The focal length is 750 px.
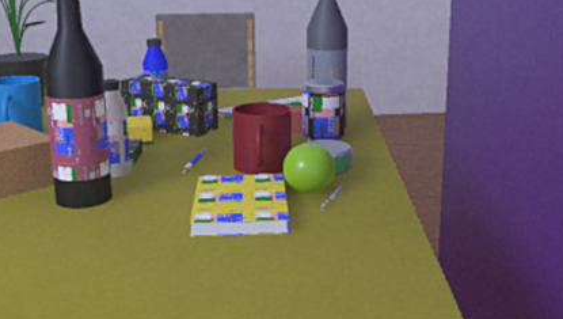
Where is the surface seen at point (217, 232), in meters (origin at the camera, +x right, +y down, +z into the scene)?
(-0.078, 0.089, 0.922)

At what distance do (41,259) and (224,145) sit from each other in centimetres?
48.5

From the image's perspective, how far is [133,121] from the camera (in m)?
1.318

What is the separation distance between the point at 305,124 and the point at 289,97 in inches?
13.97

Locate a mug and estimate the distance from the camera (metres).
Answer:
[16,101], 1.275 metres

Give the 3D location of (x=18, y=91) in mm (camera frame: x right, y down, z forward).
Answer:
(-444, -115, 1272)

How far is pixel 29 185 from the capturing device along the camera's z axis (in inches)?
42.60

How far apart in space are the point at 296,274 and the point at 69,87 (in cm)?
39.1

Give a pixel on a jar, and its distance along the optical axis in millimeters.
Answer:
(323, 109), 1287 millimeters

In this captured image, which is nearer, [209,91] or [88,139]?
[88,139]

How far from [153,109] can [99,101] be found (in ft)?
1.263

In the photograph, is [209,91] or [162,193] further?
[209,91]

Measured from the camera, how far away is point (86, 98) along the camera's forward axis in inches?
38.44

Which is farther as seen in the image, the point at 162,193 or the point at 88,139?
the point at 162,193

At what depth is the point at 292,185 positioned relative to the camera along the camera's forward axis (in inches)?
41.30

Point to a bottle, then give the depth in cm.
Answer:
[117,129], 112.2 cm

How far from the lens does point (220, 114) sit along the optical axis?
59.13 inches

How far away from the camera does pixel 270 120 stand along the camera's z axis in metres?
1.117

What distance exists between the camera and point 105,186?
40.48 inches

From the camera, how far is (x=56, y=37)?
97.0cm
